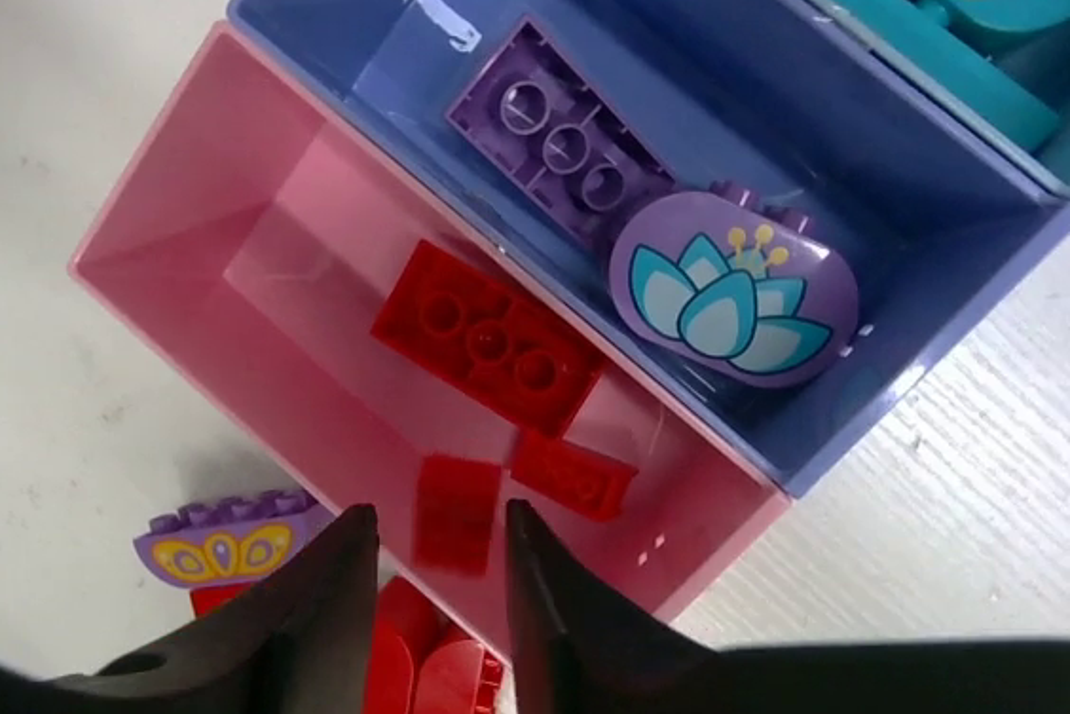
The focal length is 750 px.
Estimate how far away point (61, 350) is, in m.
0.28
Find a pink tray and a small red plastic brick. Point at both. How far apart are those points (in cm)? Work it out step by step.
Pink tray: at (255, 236), depth ≈ 24.6 cm
Small red plastic brick: at (579, 477), depth ≈ 22.5 cm
Difference across the image ≈ 12.9 cm
Depth difference = 24.6 - 22.5 = 2.1 cm
Total distance = sqrt(difference across the image^2 + depth difference^2) = sqrt(12.9^2 + 2.1^2) = 13.1 cm
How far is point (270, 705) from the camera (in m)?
0.07
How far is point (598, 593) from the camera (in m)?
0.10
